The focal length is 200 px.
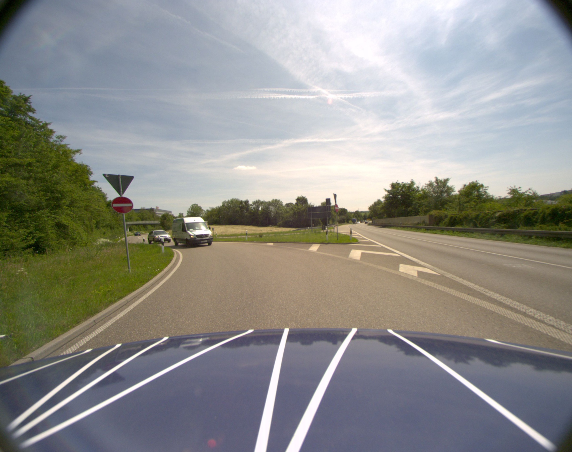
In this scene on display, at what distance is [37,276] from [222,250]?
917 cm

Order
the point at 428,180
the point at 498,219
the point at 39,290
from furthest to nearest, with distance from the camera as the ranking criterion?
1. the point at 428,180
2. the point at 498,219
3. the point at 39,290

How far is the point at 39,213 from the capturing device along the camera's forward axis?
50.3 ft

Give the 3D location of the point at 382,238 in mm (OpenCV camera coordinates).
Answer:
(9280, 955, 19639)

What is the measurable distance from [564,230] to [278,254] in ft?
48.2

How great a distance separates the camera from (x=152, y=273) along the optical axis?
7.27 meters

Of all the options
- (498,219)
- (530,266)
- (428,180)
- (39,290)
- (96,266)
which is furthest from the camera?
(428,180)

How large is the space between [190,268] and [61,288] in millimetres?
3623

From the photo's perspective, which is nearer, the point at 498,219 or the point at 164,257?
the point at 164,257

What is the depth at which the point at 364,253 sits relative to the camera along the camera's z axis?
10370mm

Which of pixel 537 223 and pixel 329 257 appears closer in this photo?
pixel 329 257

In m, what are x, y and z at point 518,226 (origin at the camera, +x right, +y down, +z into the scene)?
(15.74, -0.09, 13.69)

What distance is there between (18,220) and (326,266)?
20.7m

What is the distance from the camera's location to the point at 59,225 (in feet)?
57.9

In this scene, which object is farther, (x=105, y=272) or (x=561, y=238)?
(x=561, y=238)

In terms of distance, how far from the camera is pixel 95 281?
6477 millimetres

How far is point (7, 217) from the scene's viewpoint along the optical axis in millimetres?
11093

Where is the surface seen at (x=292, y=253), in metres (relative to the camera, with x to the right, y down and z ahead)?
(0.31, 1.40, 10.97)

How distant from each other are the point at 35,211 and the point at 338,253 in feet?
71.1

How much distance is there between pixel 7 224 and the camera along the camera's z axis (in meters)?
12.7

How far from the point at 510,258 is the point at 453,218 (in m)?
15.8

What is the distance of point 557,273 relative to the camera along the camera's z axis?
18.8 feet

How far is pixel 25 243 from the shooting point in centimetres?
1349
